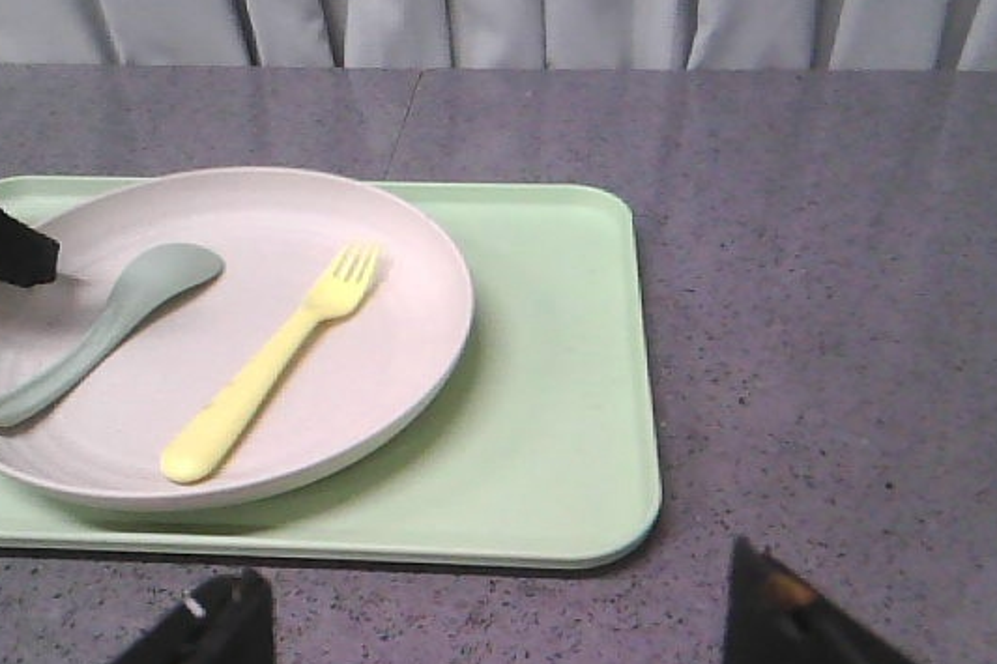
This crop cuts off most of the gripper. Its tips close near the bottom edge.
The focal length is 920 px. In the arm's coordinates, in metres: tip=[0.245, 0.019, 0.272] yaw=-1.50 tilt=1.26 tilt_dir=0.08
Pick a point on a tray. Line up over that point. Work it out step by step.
Tray: pixel (528, 468)
Where the gripper would land: below the picture
Gap right in the picture: about 0.007 m
Gap up in the picture: about 0.190 m
Picture right, in the arm's axes = (cos(yaw), sin(yaw)) = (cos(-1.50), sin(-1.50)) = (0.071, -0.997)
Picture up, in the arm's axes = (-sin(yaw), cos(yaw)) = (0.997, 0.071)
Move = gap right * picture right + gap up * picture up = 0.007 * (0.071, -0.997) + 0.190 * (0.997, 0.071) = (0.190, 0.007) m
Goal = tip + move = (0.245, 0.019) + (0.190, 0.007) = (0.435, 0.026) m
Distance to move = sqrt(0.190^2 + 0.007^2) = 0.190 m
Lined up before moving (within 0.02 m)? 0.190 >= 0.02, so no
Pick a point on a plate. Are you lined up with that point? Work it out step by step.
Plate: pixel (375, 367)
Where the gripper would land: below the picture
Gap right in the picture: about -0.057 m
Gap up in the picture: about 0.255 m
Picture right, in the arm's axes = (cos(yaw), sin(yaw)) = (cos(-1.50), sin(-1.50)) = (0.071, -0.997)
Picture up, in the arm's axes = (-sin(yaw), cos(yaw)) = (0.997, 0.071)
Move = gap right * picture right + gap up * picture up = -0.057 * (0.071, -0.997) + 0.255 * (0.997, 0.071) = (0.250, 0.075) m
Goal = tip + move = (0.245, 0.019) + (0.250, 0.075) = (0.495, 0.094) m
Distance to move = sqrt(0.250^2 + 0.075^2) = 0.261 m
Lined up (within 0.02 m)? 0.261 >= 0.02, so no
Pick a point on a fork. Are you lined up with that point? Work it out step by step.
Fork: pixel (195, 451)
Where the gripper would land: below the picture
Gap right in the picture: about -0.123 m
Gap up in the picture: about 0.198 m
Picture right, in the arm's axes = (cos(yaw), sin(yaw)) = (cos(-1.50), sin(-1.50)) = (0.071, -0.997)
Picture up, in the arm's axes = (-sin(yaw), cos(yaw)) = (0.997, 0.071)
Move = gap right * picture right + gap up * picture up = -0.123 * (0.071, -0.997) + 0.198 * (0.997, 0.071) = (0.189, 0.137) m
Goal = tip + move = (0.245, 0.019) + (0.189, 0.137) = (0.434, 0.156) m
Distance to move = sqrt(0.189^2 + 0.137^2) = 0.233 m
Lined up (within 0.02 m)? 0.233 >= 0.02, so no
